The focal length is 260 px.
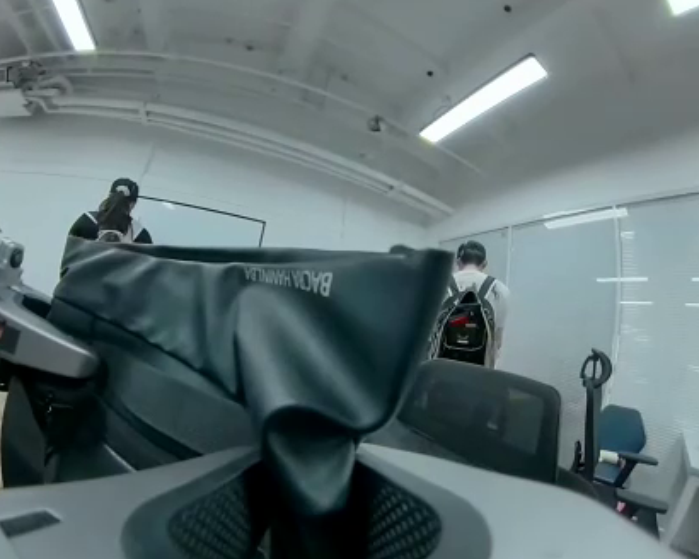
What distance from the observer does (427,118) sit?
296.0 centimetres

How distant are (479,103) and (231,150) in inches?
105.98

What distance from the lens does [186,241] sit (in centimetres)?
171.8

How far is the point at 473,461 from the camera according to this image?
40.0cm

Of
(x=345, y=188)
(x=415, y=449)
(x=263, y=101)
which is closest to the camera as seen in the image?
(x=415, y=449)

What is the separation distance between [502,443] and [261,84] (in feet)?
11.404

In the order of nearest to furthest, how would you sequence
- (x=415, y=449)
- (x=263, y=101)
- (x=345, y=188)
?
(x=415, y=449)
(x=263, y=101)
(x=345, y=188)

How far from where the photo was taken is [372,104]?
3.109m

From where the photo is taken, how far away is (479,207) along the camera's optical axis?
322.0cm

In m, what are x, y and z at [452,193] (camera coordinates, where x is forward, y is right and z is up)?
(3.700, 1.526, 1.267)

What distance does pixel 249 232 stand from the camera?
1.943 metres

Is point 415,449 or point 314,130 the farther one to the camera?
point 314,130

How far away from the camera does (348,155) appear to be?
322.4 cm

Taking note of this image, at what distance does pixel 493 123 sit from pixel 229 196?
10.863 ft

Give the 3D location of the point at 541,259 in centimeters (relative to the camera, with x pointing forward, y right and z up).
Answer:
(239.0, 195.0, 23.1)

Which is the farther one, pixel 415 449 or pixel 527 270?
pixel 527 270

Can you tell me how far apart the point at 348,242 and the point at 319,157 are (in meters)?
1.140

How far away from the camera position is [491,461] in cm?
37.3

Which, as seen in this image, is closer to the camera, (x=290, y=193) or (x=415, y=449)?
(x=415, y=449)

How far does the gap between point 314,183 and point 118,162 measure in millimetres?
2458

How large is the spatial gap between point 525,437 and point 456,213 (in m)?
3.646

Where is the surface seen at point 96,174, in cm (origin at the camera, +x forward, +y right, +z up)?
(202.2, -282.8, 132.5)

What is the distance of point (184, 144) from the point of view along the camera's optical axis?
100.78 inches
